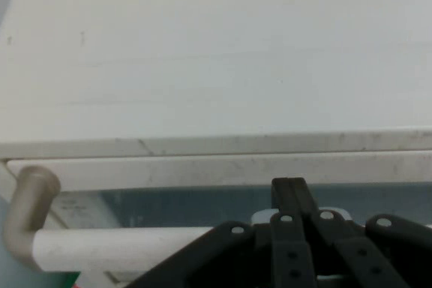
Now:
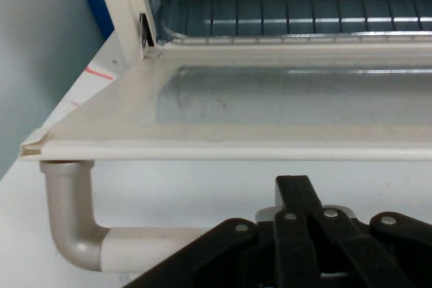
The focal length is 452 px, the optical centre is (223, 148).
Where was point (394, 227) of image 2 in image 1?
on the gripper
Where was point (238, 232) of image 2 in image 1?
on the gripper
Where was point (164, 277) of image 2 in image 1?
on the gripper
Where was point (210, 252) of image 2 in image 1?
on the gripper
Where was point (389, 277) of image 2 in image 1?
on the gripper
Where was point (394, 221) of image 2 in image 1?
on the gripper
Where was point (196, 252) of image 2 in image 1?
on the gripper
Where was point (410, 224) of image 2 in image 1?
on the gripper
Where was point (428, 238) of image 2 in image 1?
on the gripper
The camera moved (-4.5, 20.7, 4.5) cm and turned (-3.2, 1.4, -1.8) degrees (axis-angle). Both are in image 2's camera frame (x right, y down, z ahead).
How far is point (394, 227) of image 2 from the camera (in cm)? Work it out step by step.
In image 1: it moves with the camera, so can't triangulate
Depth by eye ≈ 13.9 cm
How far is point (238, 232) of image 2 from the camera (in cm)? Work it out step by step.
In image 1: it moves with the camera, so can't triangulate
Depth by eye ≈ 13.7 cm
